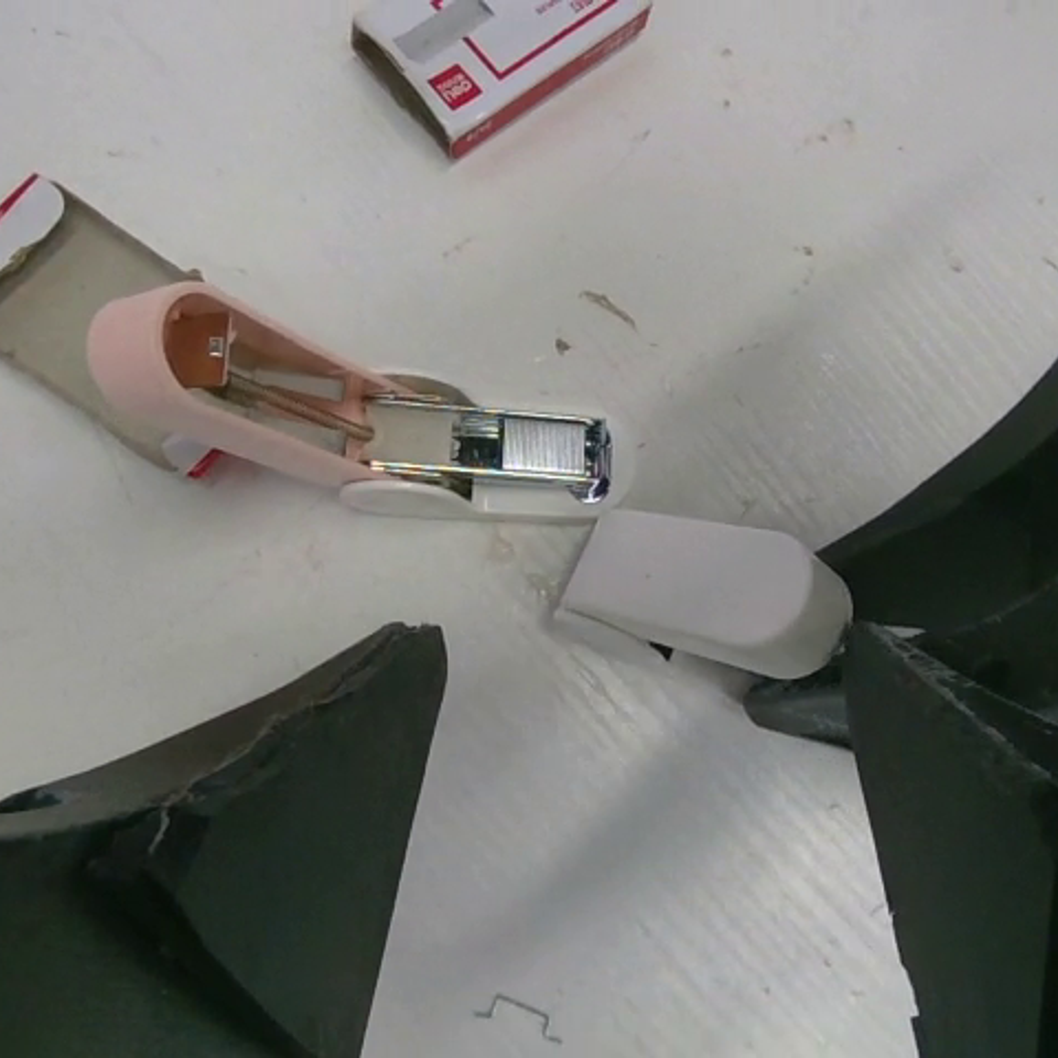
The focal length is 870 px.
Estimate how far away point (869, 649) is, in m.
0.135
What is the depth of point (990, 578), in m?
0.166
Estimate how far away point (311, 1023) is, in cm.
9.6
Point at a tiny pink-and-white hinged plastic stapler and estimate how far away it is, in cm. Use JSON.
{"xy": [188, 362], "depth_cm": 13.9}
